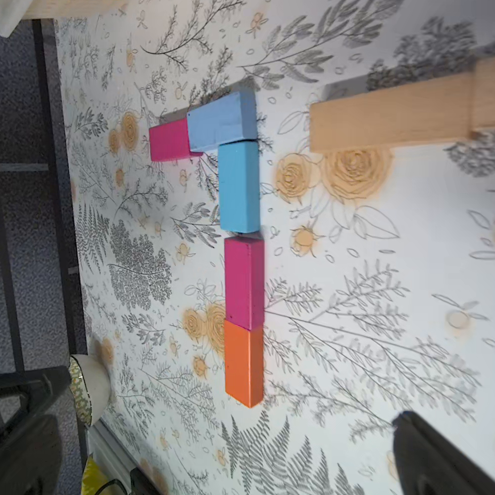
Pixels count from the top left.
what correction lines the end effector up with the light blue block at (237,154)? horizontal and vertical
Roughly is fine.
1 cm to the right / 3 cm up.

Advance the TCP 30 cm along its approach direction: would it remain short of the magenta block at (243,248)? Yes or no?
No.

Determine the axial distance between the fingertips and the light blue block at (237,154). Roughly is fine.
17 cm.

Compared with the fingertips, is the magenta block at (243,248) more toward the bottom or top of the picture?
Top.

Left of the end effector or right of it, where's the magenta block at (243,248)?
Right.

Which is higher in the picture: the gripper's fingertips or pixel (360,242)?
Pixel (360,242).

